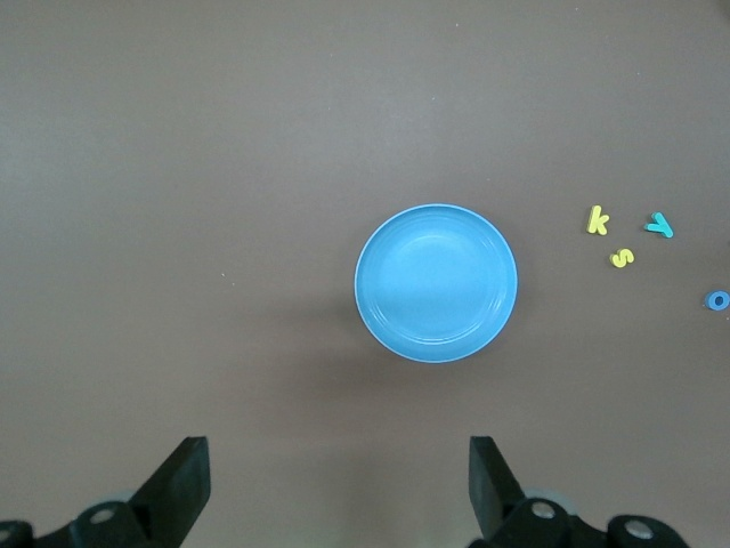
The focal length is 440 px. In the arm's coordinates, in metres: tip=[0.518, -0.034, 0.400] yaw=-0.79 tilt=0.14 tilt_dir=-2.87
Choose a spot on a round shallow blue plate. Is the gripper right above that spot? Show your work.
Round shallow blue plate: pixel (437, 268)
Where the gripper would land: (382, 262)
Error right in the image ~ 0.069 m
Error up in the image ~ -0.009 m
Image right, in the arm's axes = (cos(yaw), sin(yaw)) = (cos(-0.79), sin(-0.79)) = (0.704, -0.710)
Image up, in the arm's axes = (-sin(yaw), cos(yaw)) = (0.710, 0.704)
Move = error right * image right + error up * image up = 0.069 * (0.704, -0.710) + (-0.009) * (0.710, 0.704) = (0.042, -0.055) m
Goal = tip + move = (0.518, -0.034) + (0.042, -0.055) = (0.560, -0.089) m
Length of the move = sqrt(0.042**2 + (-0.055)**2) = 0.069 m
Lined up (within 0.02 m)? 0.069 >= 0.02, so no
